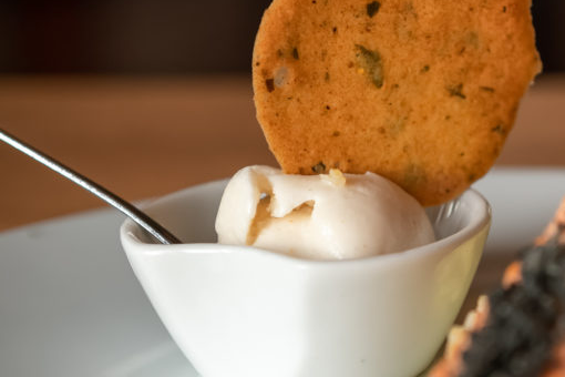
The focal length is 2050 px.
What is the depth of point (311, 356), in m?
0.439
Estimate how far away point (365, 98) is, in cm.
45.2
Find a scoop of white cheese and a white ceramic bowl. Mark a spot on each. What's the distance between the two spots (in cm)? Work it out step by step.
Scoop of white cheese: pixel (320, 215), depth ≈ 43.7 cm
White ceramic bowl: pixel (305, 304), depth ≈ 43.1 cm
Offset in the image plane ≈ 1.9 cm
Depth offset = 43.7 − 43.1 = 0.6 cm
Distance = √(offset in the image plane² + depth offset²) = √(1.9² + 0.6²) = 2.0 cm
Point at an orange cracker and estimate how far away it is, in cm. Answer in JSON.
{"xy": [393, 52], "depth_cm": 45.0}
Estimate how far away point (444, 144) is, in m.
0.457
